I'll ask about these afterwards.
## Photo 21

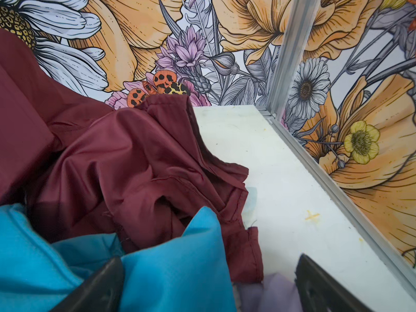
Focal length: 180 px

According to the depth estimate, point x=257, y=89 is 47.9 cm from the camera.
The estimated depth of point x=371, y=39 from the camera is 26.7 cm.
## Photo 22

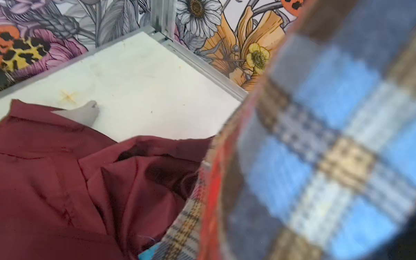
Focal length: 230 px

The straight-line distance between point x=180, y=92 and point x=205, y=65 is 16.2 cm.
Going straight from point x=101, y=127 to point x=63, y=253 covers 22.4 cm.
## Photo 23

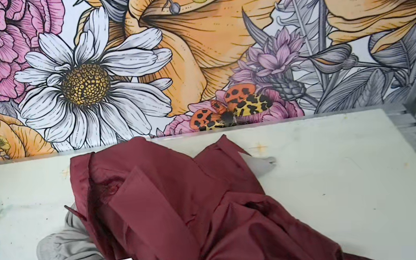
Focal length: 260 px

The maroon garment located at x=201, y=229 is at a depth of 29.0 cm.
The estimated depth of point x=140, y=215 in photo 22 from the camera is 20.7 cm.
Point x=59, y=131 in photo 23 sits 53.0 cm from the camera.
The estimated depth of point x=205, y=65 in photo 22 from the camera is 56.6 cm.
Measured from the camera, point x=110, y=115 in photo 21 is 15.4 cm away.
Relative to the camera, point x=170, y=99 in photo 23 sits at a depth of 51.4 cm.
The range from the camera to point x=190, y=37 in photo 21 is 38.2 cm.
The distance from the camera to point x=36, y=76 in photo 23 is 44.8 cm.
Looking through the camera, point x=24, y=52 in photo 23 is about 42.0 cm away.
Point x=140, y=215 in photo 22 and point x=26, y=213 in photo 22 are 8.2 cm apart.
